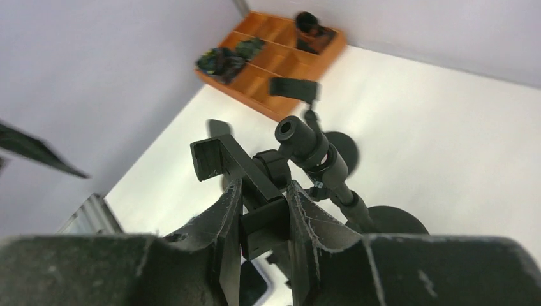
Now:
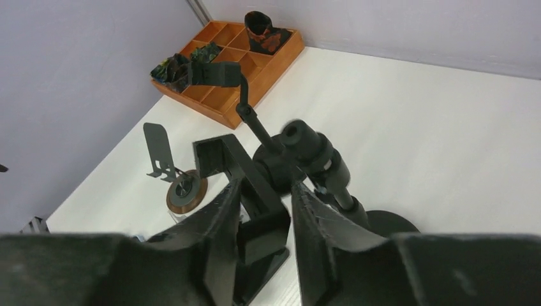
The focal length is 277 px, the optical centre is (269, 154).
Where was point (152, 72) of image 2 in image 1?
[198, 63]
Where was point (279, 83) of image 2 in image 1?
[322, 80]
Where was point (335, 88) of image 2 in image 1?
[378, 90]
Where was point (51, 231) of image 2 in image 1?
[109, 208]
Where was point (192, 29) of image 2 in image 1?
[230, 18]
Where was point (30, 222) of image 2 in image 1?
[89, 198]
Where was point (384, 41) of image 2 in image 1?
[427, 47]
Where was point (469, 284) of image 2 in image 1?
on the gripper
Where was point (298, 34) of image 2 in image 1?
[341, 33]
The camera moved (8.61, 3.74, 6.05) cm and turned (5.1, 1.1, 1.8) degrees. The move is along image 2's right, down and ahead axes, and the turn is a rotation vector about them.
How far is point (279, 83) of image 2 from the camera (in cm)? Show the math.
Match in image 1: (322, 80)
Lens distortion: small
Without the rotation = (322, 80) rotated by (-5.1, -1.1, -1.8) degrees = (314, 105)
Shift in x = 314 - 279 = 35 px
Pixels from centre = 314 - 269 = 45 px
Depth = (focal length * move right - pixels from centre * move ahead) / shift = (277 * 8.61 - 45 * 6.05) / 35 = (2384.97 - 272.25) / 35 = 2112.72 / 35 = 60.4 cm
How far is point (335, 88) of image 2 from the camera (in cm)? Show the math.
Match in image 1: (378, 90)
Lens distortion: small
Without the rotation = (378, 90) rotated by (-5.1, -1.1, -1.8) degrees = (369, 113)
Shift in x = 369 - 335 = 34 px
Pixels from centre = 369 - 269 = 100 px
Depth = (focal length * move right - pixels from centre * move ahead) / shift = (277 * 8.61 - 100 * 6.05) / 34 = (2384.97 - 605) / 34 = 1779.97 / 34 = 52.4 cm
